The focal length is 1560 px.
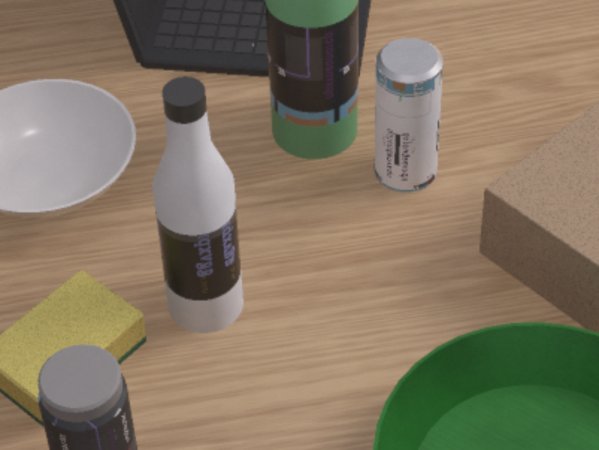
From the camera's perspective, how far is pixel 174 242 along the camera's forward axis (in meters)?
1.150

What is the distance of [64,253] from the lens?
1.281m

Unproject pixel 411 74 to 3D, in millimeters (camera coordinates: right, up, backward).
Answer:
(88, 118, -1220)

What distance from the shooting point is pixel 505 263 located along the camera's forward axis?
1.251 metres

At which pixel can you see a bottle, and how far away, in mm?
(196, 216), 1122 mm

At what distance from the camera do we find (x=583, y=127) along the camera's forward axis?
125.6 cm

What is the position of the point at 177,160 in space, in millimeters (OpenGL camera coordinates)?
(-87, 46, -1102)

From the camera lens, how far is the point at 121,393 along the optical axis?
104.3 cm

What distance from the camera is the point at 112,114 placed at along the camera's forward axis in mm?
1345

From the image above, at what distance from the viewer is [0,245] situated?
1288 mm

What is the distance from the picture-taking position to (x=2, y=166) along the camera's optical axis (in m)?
1.343
